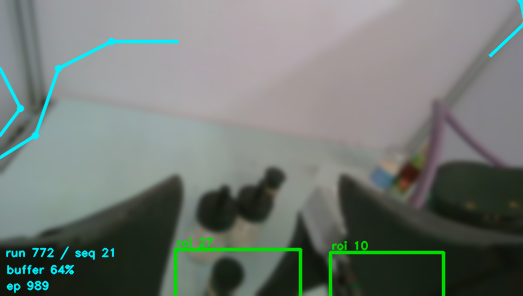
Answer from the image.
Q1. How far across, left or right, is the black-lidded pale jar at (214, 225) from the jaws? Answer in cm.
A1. 6.6 centimeters left.

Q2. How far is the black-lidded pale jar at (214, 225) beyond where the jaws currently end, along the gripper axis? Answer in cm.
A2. 7.5 centimeters.

